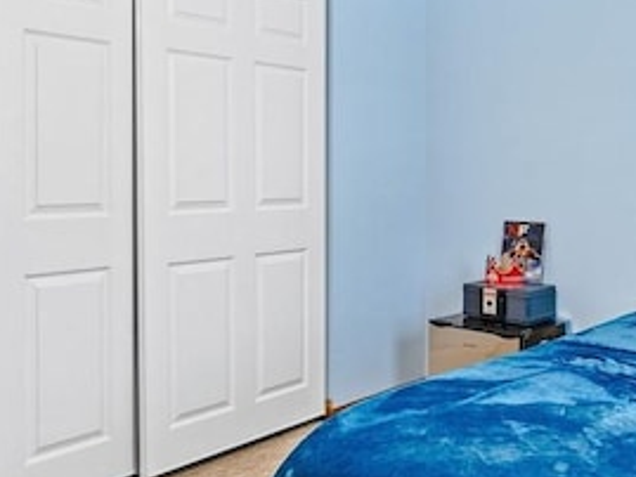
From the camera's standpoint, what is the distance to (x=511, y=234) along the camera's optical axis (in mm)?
3430

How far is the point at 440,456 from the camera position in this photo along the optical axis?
1.27 metres

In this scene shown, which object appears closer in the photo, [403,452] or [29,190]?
[403,452]

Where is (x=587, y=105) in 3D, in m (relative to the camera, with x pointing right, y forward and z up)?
(1.16, 3.12, 0.57)

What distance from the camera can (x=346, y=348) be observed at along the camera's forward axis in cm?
355

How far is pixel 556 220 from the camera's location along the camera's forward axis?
3271mm

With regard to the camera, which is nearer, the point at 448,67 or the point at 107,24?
the point at 107,24

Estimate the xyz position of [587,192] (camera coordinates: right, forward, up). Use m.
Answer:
(1.16, 3.15, 0.20)

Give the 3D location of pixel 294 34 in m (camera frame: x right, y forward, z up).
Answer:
(-0.09, 3.19, 0.87)

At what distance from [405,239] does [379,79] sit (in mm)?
801

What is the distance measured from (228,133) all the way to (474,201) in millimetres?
1282

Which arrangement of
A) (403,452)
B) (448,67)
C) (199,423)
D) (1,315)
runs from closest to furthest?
(403,452), (1,315), (199,423), (448,67)

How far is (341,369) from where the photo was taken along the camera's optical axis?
353 cm

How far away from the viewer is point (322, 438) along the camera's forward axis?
1.44 m

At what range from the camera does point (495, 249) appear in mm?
3534

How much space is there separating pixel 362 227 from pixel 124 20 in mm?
1438

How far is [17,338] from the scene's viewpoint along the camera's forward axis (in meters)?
2.52

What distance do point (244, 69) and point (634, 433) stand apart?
2146mm

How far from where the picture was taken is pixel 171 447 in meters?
2.91

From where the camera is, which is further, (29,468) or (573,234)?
(573,234)

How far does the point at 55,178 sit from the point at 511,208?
6.44 feet

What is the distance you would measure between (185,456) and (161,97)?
1.34 metres

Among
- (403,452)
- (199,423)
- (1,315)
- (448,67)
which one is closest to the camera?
(403,452)
